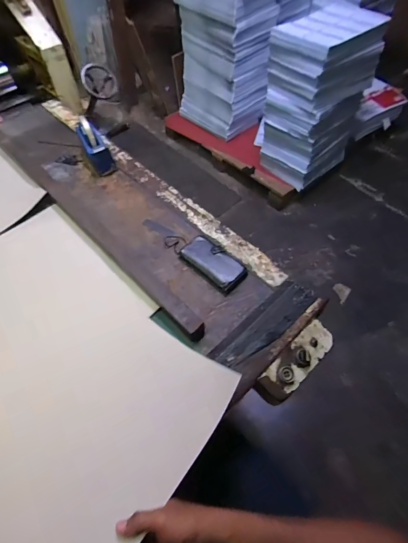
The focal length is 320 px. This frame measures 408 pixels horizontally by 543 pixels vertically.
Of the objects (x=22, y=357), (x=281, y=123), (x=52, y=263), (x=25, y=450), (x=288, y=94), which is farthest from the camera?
(x=281, y=123)

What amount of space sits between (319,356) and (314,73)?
131.3 centimetres

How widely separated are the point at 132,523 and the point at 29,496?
300 millimetres

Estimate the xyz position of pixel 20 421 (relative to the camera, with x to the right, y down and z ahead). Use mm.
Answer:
(-371, 303, 669)

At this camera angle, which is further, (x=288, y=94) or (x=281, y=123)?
(x=281, y=123)

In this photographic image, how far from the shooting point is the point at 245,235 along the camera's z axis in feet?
7.247

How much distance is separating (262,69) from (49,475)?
6.664ft

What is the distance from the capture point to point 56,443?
674mm

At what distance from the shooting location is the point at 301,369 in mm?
619

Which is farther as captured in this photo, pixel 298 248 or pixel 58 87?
pixel 298 248

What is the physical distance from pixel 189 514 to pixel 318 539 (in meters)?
0.160

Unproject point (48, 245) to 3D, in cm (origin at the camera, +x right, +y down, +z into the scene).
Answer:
(-43.2, -7.3, 90.3)

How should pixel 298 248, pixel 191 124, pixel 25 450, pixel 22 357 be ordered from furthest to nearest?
pixel 191 124 > pixel 298 248 > pixel 22 357 > pixel 25 450

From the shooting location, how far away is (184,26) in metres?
1.937

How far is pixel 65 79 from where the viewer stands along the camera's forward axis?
1174 millimetres

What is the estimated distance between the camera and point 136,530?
1.406ft

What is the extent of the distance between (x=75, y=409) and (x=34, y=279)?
35.5 cm

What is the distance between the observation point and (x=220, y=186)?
2.153 m

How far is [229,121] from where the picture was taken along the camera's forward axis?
2083mm

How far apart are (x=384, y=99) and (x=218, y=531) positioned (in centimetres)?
277.8

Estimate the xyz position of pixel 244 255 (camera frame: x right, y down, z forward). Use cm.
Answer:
(9.7, -3.8, 77.8)

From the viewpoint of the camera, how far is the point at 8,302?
804 mm

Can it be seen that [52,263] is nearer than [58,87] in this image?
Yes
